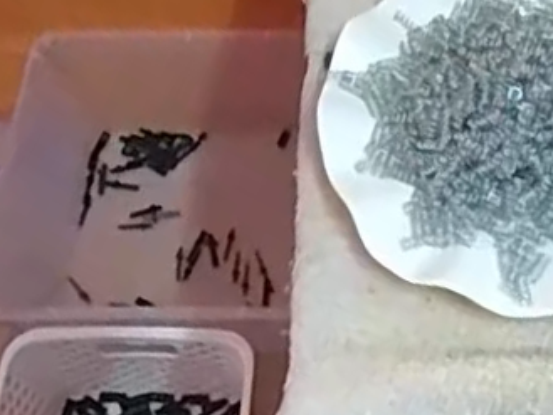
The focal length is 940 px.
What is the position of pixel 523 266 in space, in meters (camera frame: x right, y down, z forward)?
(0.097, 0.023, 0.363)

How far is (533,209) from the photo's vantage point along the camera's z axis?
1.234 feet

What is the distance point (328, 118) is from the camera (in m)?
0.397

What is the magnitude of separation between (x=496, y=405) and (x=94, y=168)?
72.6 cm

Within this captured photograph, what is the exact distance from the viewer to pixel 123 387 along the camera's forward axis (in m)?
0.884

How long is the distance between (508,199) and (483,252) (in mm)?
27

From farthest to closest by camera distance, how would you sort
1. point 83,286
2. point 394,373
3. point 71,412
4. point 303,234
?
point 83,286, point 71,412, point 303,234, point 394,373

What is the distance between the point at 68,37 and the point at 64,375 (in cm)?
32.7

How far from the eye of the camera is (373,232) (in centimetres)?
37.2

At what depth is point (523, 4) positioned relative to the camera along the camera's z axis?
1.397ft

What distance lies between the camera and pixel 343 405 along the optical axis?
355mm

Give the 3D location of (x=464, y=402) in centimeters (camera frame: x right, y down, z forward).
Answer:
(7.0, 7.2, 34.8)

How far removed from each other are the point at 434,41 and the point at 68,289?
61.7 cm

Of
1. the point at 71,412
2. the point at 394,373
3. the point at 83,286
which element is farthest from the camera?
the point at 83,286

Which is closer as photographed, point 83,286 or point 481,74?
point 481,74

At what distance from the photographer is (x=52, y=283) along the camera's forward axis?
3.261 feet

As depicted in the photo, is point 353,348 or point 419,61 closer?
point 353,348

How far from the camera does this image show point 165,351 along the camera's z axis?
0.825m

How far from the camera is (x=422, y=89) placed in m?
0.401

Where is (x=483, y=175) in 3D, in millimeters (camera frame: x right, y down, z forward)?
(84, -13, 377)

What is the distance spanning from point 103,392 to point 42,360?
0.292 ft

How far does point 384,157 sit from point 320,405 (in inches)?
4.17

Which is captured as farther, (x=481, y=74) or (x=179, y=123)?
(x=179, y=123)
